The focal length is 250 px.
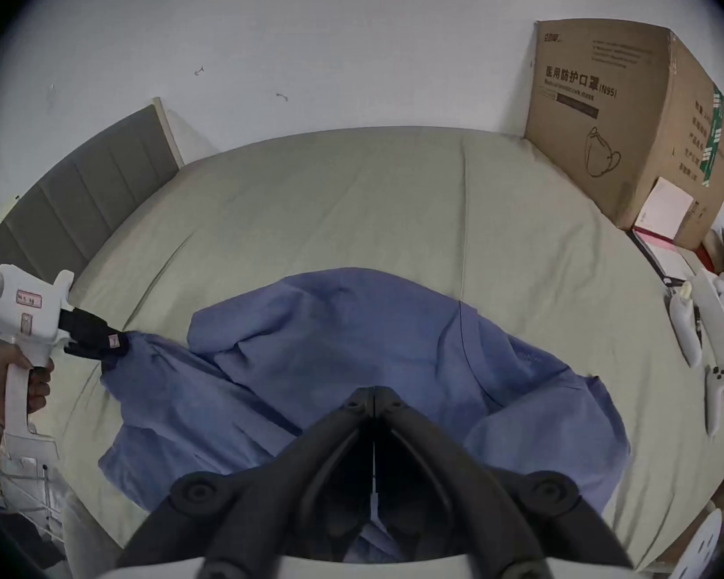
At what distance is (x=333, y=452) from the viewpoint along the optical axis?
6.5 cm

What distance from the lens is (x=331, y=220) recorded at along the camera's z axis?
39.0 cm

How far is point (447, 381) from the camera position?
0.653ft

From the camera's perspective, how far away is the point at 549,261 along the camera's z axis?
0.292 m

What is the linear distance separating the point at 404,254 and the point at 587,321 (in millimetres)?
259

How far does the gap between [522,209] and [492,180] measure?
11.6 cm

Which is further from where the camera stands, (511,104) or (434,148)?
(511,104)

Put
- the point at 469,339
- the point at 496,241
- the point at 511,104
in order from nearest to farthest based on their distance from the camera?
the point at 469,339, the point at 496,241, the point at 511,104

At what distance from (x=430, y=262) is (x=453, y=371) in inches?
5.91

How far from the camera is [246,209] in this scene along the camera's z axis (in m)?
0.456

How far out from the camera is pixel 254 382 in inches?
8.10

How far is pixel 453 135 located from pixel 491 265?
0.609 metres

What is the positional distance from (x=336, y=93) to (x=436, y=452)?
3.260 feet

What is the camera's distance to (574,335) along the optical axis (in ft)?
0.711

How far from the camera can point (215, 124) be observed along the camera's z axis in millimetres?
789

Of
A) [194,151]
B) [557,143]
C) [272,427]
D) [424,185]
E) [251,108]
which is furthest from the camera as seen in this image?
[194,151]

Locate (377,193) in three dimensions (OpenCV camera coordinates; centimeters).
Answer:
(2.8, -17.5, 43.3)

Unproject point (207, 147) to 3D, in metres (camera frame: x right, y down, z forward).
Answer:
(-0.698, -0.632, 0.866)

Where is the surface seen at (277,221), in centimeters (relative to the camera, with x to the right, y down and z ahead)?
(-14.6, -11.7, 40.7)

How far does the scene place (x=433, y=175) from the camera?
1.545 ft

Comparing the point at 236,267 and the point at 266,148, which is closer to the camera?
the point at 236,267

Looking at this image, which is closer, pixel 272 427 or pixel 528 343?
pixel 272 427
